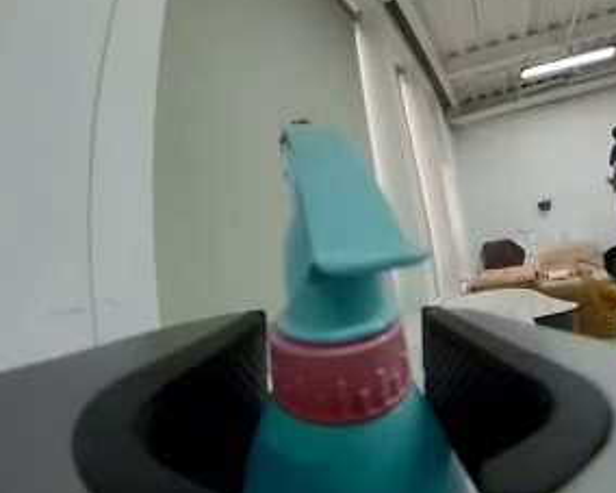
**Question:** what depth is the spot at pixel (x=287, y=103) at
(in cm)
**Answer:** Close to 107 centimeters.

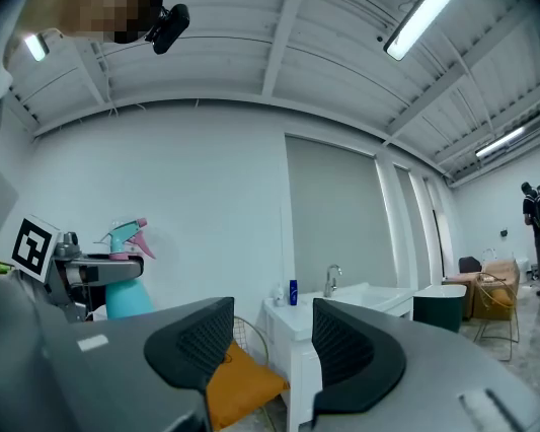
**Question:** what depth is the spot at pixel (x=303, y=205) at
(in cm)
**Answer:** Close to 149 centimeters.

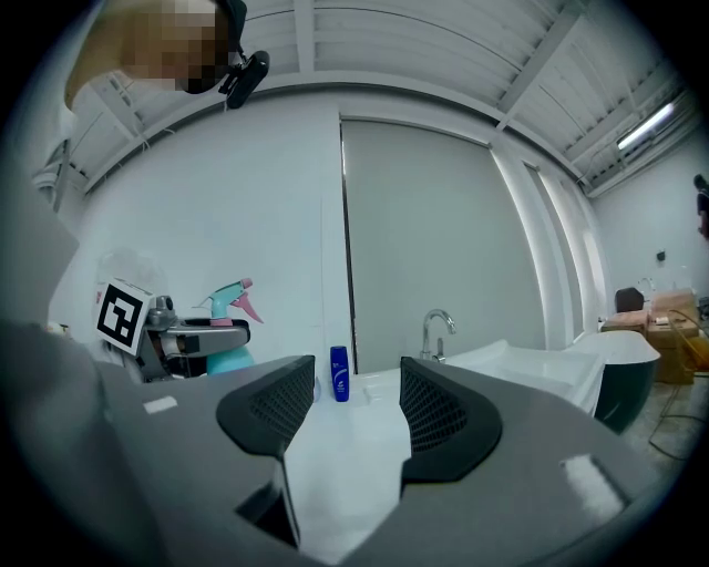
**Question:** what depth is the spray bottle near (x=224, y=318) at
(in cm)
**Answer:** Close to 19 centimeters.

